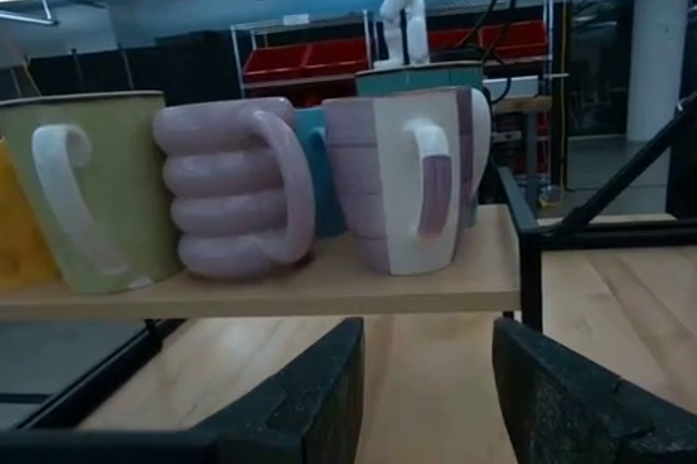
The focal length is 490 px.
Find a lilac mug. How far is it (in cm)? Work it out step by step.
Location: (238, 184)
Opposite edges: (221, 103), (257, 274)
Apparent span = √((257 - 221)² + (274 - 103)²) = 175 px
Physical span ≈ 10.0 cm
Depth = focal length · physical span / apparent span = 490 · 10.0 / 175 = 28.0 cm
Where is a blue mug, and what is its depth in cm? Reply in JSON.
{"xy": [308, 121], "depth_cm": 34.9}
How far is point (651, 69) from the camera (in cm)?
465.4
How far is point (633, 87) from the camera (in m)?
4.726
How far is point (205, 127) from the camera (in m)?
0.266
